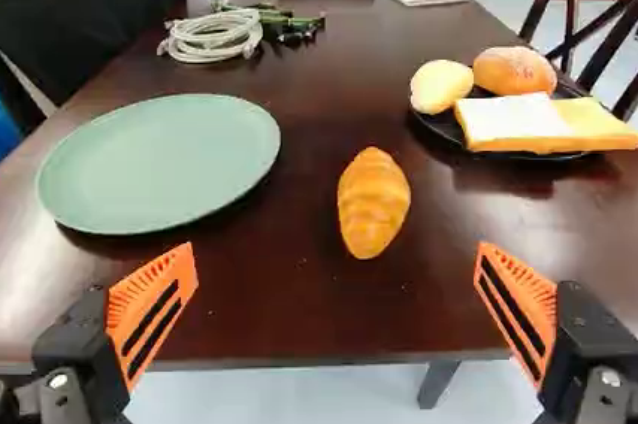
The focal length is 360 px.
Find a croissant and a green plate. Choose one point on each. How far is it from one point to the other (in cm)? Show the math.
Croissant: at (372, 185), depth ≈ 31.7 cm
Green plate: at (154, 166), depth ≈ 40.0 cm
Offset across the image ≈ 23.5 cm
Depth offset = 40.0 − 31.7 = 8.3 cm
Total distance = √(offset across the image² + depth offset²) = √(23.5² + 8.3²) = 24.9 cm
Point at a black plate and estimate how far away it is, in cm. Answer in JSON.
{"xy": [443, 123], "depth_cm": 46.1}
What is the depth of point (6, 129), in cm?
89.8
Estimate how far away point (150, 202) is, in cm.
35.3
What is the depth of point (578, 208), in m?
0.354
